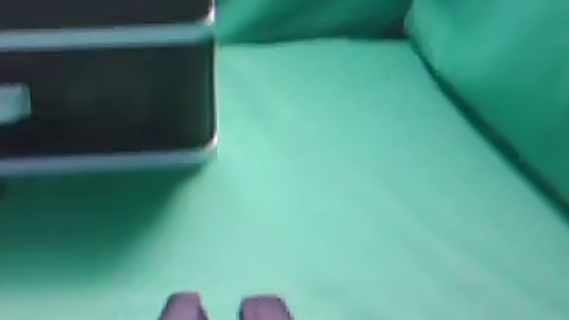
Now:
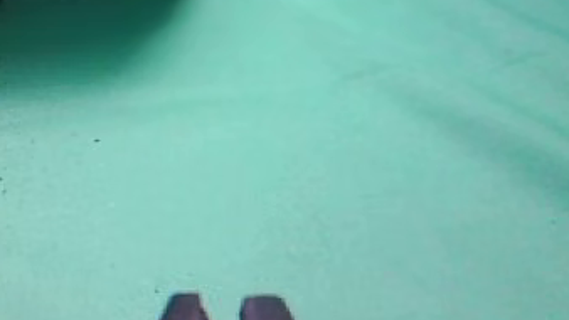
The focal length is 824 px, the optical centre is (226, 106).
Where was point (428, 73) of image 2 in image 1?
[387, 298]
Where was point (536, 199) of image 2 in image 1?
out of view
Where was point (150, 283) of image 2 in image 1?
out of view
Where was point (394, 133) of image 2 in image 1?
out of view
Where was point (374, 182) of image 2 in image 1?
out of view
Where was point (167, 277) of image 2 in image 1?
out of view
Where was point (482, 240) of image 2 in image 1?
out of view
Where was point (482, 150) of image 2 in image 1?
out of view
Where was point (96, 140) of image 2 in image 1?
out of view
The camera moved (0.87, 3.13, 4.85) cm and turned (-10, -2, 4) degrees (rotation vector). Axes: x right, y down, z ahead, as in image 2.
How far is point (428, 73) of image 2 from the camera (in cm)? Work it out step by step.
In image 1: (387, 298)
Lens distortion: small
Without the rotation = (387, 298) rotated by (10, 2, -4) degrees = (421, 139)
Parallax in y = 139 - 73 = 66 px
Pixels from centre = 139 - 106 = 33 px
Depth = (focal length · move down - pixels from centre · move ahead) / parallax = (824 · 3.13 - 33 · 4.85) / 66 = (2579.12 - 160.05) / 66 = 2419.07 / 66 = 36.7 cm
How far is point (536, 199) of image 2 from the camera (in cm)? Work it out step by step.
In image 1: out of view, so can't triangulate
Depth ≈ 30.2 cm
